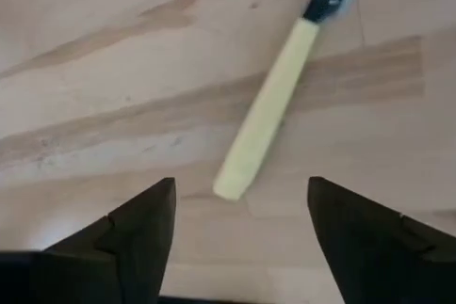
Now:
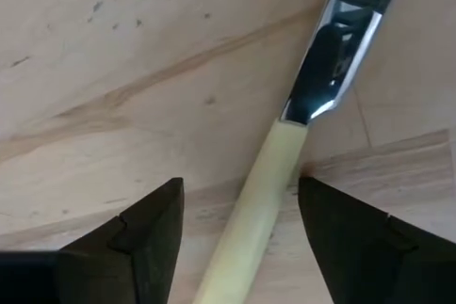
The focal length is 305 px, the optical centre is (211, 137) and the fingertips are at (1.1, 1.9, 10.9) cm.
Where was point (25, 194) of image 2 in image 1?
[102, 81]
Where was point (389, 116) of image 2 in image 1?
[379, 21]
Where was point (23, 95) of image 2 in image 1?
out of view
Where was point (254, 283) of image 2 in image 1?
[259, 174]
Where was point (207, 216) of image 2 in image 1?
[236, 105]
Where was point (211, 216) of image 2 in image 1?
[239, 104]
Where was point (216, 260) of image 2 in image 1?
[233, 149]
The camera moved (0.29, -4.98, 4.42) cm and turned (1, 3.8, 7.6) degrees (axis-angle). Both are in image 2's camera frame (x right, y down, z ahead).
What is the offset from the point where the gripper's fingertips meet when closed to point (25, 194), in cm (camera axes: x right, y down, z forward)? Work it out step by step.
Match in image 1: (102, 81)
Lens distortion: small
With the camera's turn undone = (102, 81) rotated by (-1, -3.8, -7.6) degrees = (73, 102)
Disparity in y = 102 - 194 = -92 px
Pixels from centre = 102 - 137 = -35 px
Depth = (focal length * move down - pixels from centre * move ahead) / disparity = (305 * (-4.98) - (-35) * 4.42) / (-92) = (-1518.9 - (-154.7)) / (-92) = -1364.2 / (-92) = 14.8 cm
Right of the camera = (x - centre x) * depth / focal length = (25 - 211) * 14.8 / 305 = -9.0 cm
Down from the camera = (y - centre y) * depth / focal length = (194 - 137) * 14.8 / 305 = 2.8 cm
Offset = (right, down, depth) - fingertips = (-9.0, 2.8, 14.8) - (1.1, 1.9, 10.9) = (-10.1, 0.9, 3.9) cm
Would the fingertips close on that exact spot? no
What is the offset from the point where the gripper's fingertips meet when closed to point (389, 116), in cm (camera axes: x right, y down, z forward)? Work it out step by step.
Match in image 1: (379, 21)
Lens distortion: small
With the camera's turn undone = (379, 21) rotated by (-1, -3.8, -7.6) degrees = (337, 12)
Disparity in y = 12 - 116 = -104 px
Pixels from centre = 12 - 137 = -125 px
Depth = (focal length * move down - pixels from centre * move ahead) / disparity = (305 * (-4.98) - (-125) * 4.42) / (-104) = (-1518.9 - (-552.5)) / (-104) = -966.4 / (-104) = 9.3 cm
Right of the camera = (x - centre x) * depth / focal length = (389 - 211) * 9.3 / 305 = 5.4 cm
Down from the camera = (y - centre y) * depth / focal length = (116 - 137) * 9.3 / 305 = -0.6 cm
Offset = (right, down, depth) - fingertips = (5.4, -0.6, 9.3) - (1.1, 1.9, 10.9) = (4.3, -2.5, -1.6) cm
Would the fingertips close on that exact spot? no
